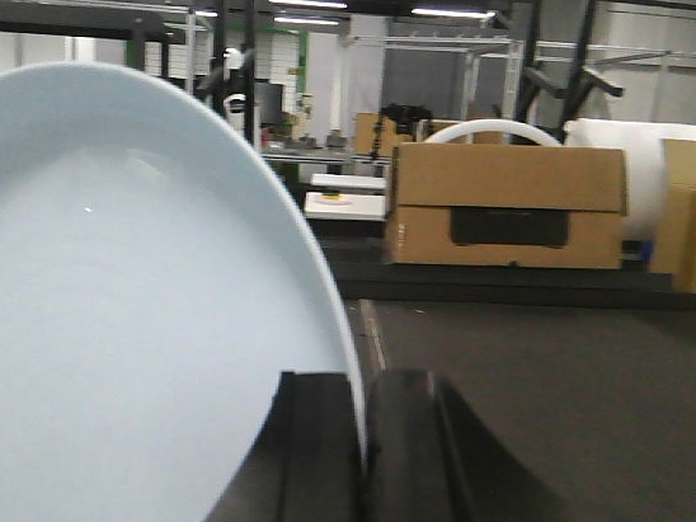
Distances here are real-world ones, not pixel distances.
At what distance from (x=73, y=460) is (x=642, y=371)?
1.01 meters

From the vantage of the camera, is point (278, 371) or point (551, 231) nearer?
point (278, 371)

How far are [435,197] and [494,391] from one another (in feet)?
1.61

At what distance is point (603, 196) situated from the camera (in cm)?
127.4

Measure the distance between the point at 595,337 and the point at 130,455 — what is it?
1107 mm

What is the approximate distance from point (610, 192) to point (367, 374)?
2.313ft

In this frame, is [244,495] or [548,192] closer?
[244,495]

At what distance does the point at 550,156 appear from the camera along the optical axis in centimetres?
124.0

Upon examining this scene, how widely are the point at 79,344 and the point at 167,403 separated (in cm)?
2.9

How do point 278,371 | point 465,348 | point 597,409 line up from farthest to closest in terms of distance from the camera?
point 465,348
point 597,409
point 278,371

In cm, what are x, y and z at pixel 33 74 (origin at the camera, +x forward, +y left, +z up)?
(16.1, 8.0, 4.8)

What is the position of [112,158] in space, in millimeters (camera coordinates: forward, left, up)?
(168, 62, 27)

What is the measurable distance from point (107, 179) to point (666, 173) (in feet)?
4.21

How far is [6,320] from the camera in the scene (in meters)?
0.17

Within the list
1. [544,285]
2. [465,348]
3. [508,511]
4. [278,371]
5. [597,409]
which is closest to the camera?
[508,511]

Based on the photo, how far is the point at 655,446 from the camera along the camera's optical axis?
0.74 m

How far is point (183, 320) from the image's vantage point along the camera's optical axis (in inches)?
6.39

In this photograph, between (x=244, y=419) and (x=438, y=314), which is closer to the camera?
(x=244, y=419)

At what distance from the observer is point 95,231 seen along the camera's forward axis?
170 mm

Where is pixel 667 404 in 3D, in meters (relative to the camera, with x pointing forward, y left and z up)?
(0.877, -0.443, -0.199)

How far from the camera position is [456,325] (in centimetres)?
117.0

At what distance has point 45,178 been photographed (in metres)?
0.17

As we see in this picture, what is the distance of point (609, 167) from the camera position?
1249 mm
